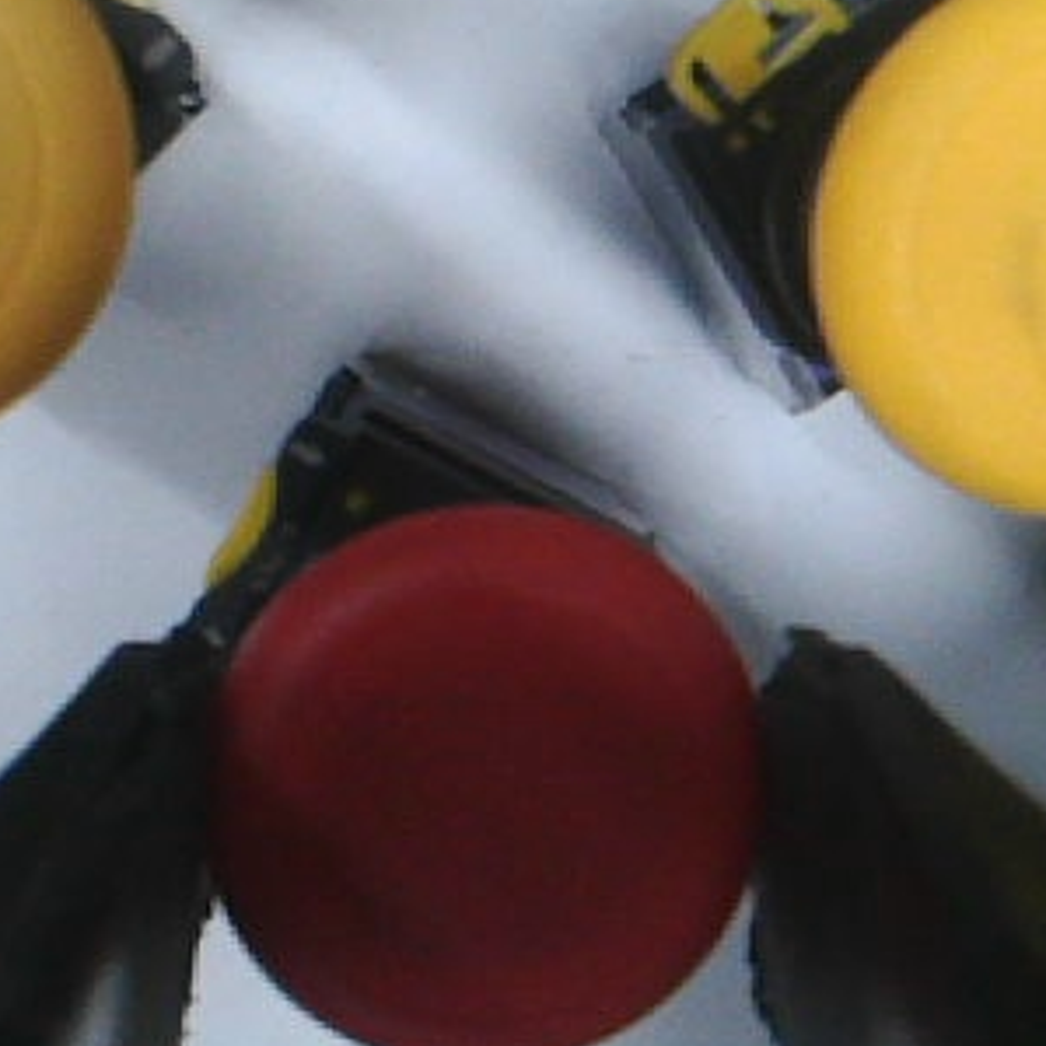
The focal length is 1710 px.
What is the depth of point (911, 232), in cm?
11.3
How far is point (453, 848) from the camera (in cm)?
11.9
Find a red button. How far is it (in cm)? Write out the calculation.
Location: (477, 778)
Endpoints: (215, 774), (753, 798)
Span in the image = √((753 − 215)² + (798 − 774)²) = 539 px
Actual span ≈ 3.8 cm
Distance = focal length × actual span ÷ span in the image = 1710 × 3.8 ÷ 539 = 12.1 cm
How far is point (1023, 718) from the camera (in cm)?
20.1
